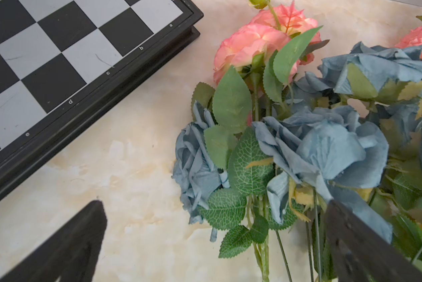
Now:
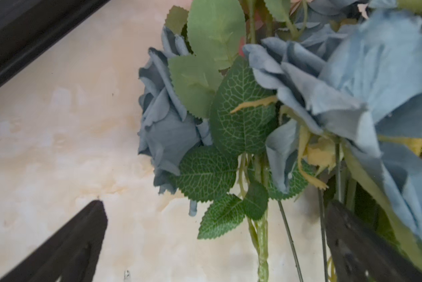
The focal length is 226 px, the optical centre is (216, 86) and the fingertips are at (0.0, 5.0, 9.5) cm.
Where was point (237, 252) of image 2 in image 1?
[245, 274]
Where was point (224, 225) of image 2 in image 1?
[237, 248]
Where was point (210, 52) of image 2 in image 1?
[228, 121]
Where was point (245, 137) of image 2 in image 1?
[252, 182]
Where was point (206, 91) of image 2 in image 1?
[226, 150]
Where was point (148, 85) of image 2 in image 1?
[189, 146]
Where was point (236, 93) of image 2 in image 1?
[246, 152]
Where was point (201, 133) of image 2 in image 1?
[222, 179]
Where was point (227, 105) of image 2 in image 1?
[240, 160]
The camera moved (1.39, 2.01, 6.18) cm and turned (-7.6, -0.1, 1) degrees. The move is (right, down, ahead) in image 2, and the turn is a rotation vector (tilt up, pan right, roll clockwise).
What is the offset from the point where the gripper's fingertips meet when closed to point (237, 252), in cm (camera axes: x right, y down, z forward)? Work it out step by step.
Match in image 1: (245, 274)
Lens distortion: small, but non-square pixels can throw off triangulation
Depth by eye ~ 15.5 cm
Right of the camera ~ 1.5 cm
Down from the camera ~ 10.7 cm
Offset = (right, down, depth) - fingertips = (1.5, 10.7, 15.5) - (0.0, 5.0, 9.5) = (1.5, 5.7, 6.0) cm
Would closing now pinch that exact spot? no
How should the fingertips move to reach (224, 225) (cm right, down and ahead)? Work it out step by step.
Match in image 1: (237, 248)
Lens distortion: small, but non-square pixels can throw off triangulation
Depth by eye ~ 12.3 cm
Right of the camera ~ 0.4 cm
Down from the camera ~ 7.1 cm
Offset = (right, down, depth) - fingertips = (0.4, 7.1, 12.3) - (0.0, 5.0, 9.5) = (0.4, 2.1, 2.8) cm
Would closing now pinch that exact spot? no
